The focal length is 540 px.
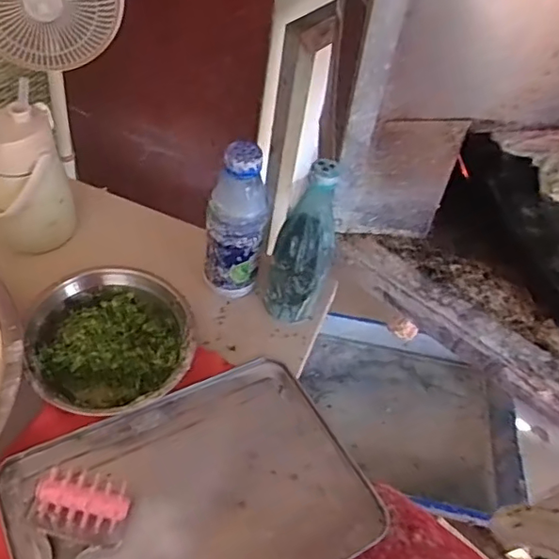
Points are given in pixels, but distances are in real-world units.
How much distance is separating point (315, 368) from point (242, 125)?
59.3 centimetres

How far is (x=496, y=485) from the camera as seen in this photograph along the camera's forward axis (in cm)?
91.9

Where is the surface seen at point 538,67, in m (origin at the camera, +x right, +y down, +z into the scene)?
(0.214, -0.179, 0.502)

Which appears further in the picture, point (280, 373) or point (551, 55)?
point (280, 373)

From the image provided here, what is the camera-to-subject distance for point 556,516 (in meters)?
0.445

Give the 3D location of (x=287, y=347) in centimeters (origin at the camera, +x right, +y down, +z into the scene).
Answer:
(0.5, 8.6, 68.0)

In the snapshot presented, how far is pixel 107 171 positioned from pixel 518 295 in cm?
121.0

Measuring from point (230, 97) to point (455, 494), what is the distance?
2.997ft

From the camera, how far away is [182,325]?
61.6cm

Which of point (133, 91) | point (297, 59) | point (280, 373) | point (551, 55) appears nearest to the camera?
point (551, 55)

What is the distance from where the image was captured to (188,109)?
1.317 meters

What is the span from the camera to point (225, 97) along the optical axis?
123.7cm

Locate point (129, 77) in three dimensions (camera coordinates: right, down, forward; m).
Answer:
(-0.383, -0.502, 1.331)

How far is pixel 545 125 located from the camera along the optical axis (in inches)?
22.42

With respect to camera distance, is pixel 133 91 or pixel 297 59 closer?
pixel 297 59

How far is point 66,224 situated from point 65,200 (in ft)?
0.134

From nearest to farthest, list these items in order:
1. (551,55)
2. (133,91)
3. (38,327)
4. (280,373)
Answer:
(551,55) → (38,327) → (280,373) → (133,91)

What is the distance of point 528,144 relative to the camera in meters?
0.688

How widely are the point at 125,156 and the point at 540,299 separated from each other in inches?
46.35

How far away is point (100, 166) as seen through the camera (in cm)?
152.6

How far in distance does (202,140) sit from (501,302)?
904 mm

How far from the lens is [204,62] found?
121.6cm

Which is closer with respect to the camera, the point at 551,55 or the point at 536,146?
the point at 551,55
